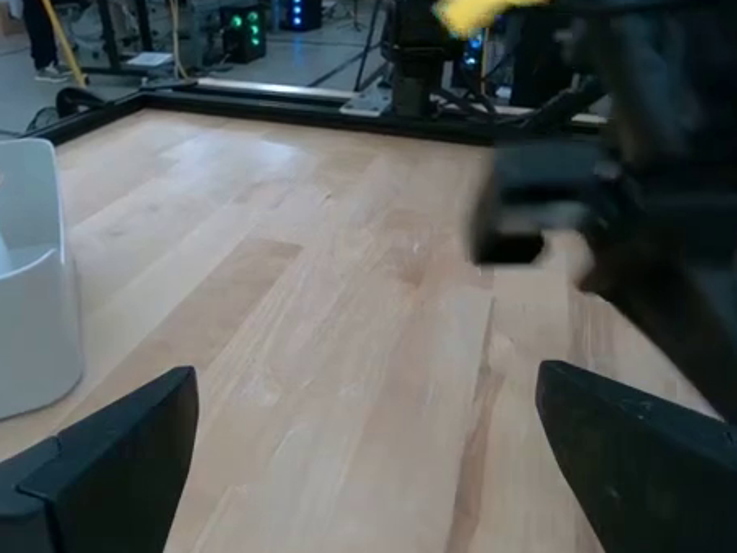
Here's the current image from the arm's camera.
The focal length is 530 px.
[request] Which is the more faraway one, pixel (609, 431) or pixel (15, 485)?
[reply] pixel (609, 431)
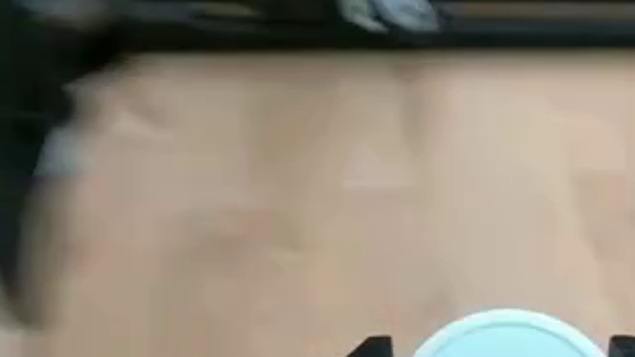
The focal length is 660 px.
[request] Which is the more faraway one, pixel (331, 69) or pixel (238, 212)?
[reply] pixel (331, 69)
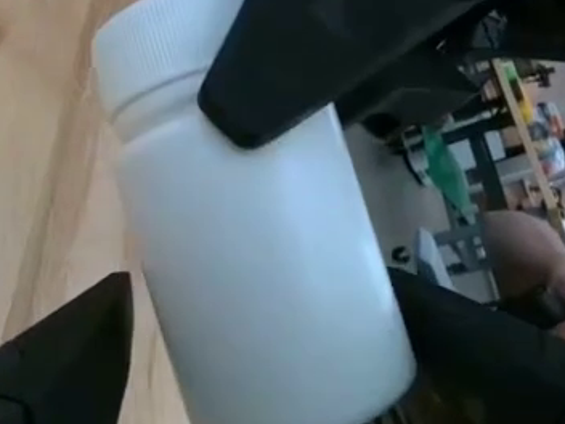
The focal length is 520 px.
[request] Which is the more faraway one, pixel (408, 85) or pixel (239, 196)?
[reply] pixel (408, 85)
